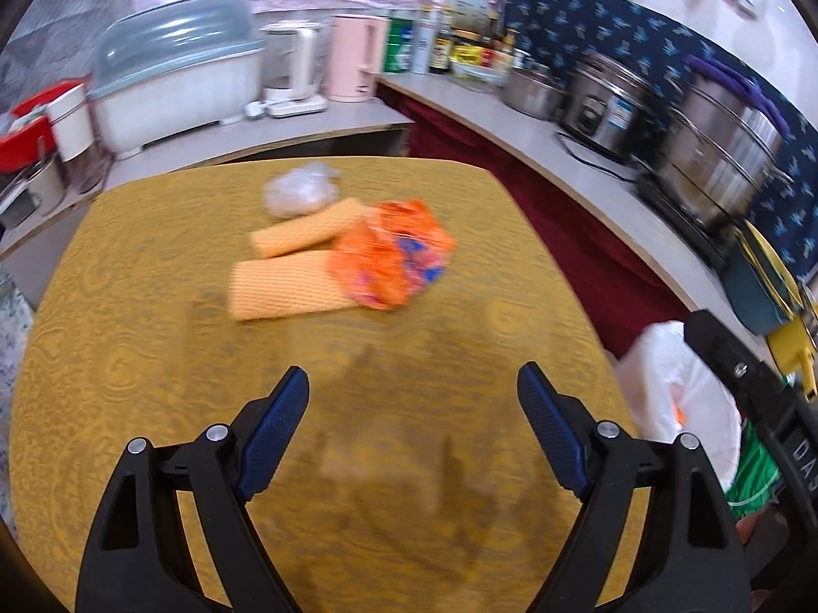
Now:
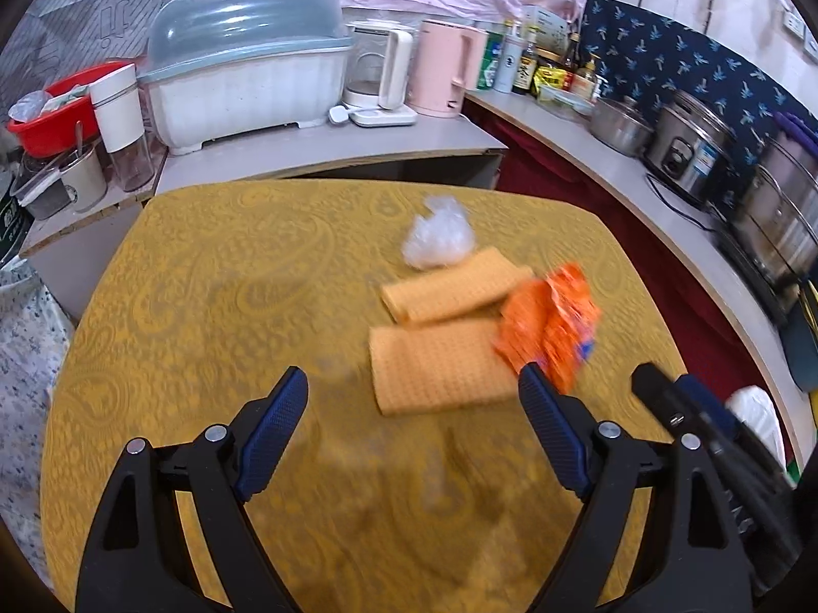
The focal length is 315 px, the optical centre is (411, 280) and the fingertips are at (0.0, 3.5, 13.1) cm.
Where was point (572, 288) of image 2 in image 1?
[419, 221]
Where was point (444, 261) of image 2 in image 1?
[304, 209]
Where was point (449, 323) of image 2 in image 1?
[295, 254]
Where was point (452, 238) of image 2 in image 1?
[304, 190]
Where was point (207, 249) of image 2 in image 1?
[137, 225]
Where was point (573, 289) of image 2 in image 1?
[421, 222]
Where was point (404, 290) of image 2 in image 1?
[264, 233]
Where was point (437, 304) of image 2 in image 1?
[286, 240]
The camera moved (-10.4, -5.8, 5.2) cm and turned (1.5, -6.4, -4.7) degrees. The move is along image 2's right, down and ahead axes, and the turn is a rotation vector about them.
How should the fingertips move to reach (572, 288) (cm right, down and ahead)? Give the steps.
In image 1: (419, 221)
Lens distortion: too large to triangulate
Estimated depth ≈ 25.6 cm
Right of the camera ≈ 14.5 cm
Down from the camera ≈ 0.7 cm
Offset = (right, down, depth) - fingertips = (14.5, 0.7, 25.6) - (0.0, 3.5, 13.1) = (14.5, -2.8, 12.5) cm
Would closing now pinch that exact spot? no
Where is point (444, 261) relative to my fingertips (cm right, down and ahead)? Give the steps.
In image 1: (304, 209)
Lens distortion: too large to triangulate
Estimated depth ≈ 26.1 cm
Right of the camera = (x - centre x) * depth / focal length = (444 - 411) * 26.1 / 315 = 2.7 cm
Down from the camera = (y - centre y) * depth / focal length = (261 - 280) * 26.1 / 315 = -1.6 cm
Offset = (right, down, depth) - fingertips = (2.7, -1.6, 26.1) - (0.0, 3.5, 13.1) = (2.7, -5.1, 13.0) cm
Would closing now pinch that exact spot? no
